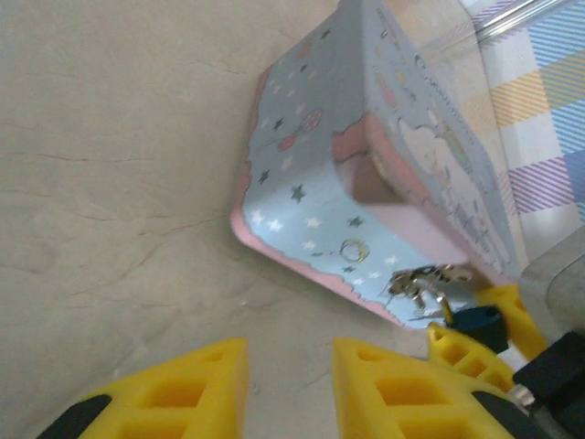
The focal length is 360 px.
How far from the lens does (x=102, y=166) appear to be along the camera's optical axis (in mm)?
143

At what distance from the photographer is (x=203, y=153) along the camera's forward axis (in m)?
0.18

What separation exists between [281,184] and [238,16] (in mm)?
140

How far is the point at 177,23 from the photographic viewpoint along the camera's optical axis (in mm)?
185

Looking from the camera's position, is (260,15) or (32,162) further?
(260,15)

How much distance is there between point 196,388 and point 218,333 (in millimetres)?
94

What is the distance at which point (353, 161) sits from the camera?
118mm

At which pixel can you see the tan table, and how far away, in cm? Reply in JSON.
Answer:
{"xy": [110, 183], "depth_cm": 14.3}

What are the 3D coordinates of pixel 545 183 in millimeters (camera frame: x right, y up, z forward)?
(471, 68, 649)

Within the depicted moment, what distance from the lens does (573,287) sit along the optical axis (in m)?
0.07

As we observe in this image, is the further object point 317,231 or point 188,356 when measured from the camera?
point 317,231

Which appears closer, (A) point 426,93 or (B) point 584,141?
(A) point 426,93

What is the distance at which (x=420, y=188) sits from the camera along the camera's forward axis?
0.14 metres

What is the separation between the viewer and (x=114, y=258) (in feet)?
0.45

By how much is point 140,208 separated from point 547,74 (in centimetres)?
79.6

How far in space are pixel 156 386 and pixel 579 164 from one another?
77.5 centimetres

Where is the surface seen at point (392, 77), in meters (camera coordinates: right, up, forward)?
(0.046, 0.062, 0.156)

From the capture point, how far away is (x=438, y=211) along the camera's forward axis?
0.477 ft
